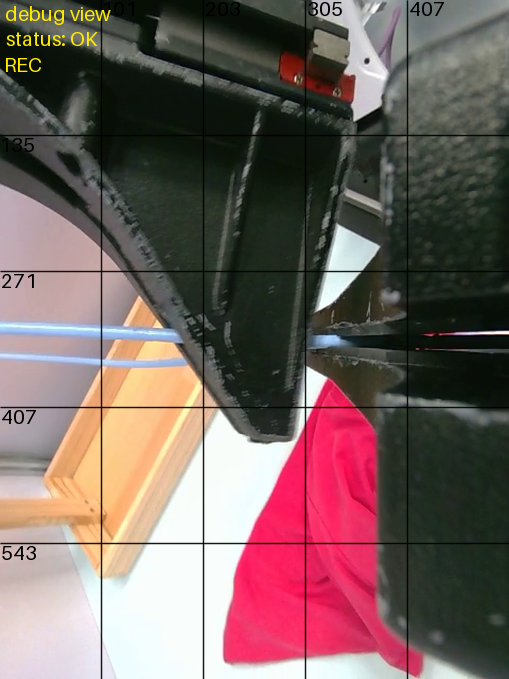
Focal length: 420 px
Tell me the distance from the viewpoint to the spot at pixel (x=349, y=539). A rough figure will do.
Approximately 391 mm
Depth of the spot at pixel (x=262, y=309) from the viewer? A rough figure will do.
Approximately 108 mm
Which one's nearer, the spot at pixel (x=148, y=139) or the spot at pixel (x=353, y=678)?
The spot at pixel (x=148, y=139)
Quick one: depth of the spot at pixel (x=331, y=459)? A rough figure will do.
Approximately 431 mm
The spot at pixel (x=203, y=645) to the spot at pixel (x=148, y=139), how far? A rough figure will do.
Approximately 609 mm
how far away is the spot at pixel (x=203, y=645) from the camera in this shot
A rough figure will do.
Approximately 520 mm
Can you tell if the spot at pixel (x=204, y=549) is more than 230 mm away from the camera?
Yes
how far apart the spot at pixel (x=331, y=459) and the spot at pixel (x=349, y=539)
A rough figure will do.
Approximately 76 mm
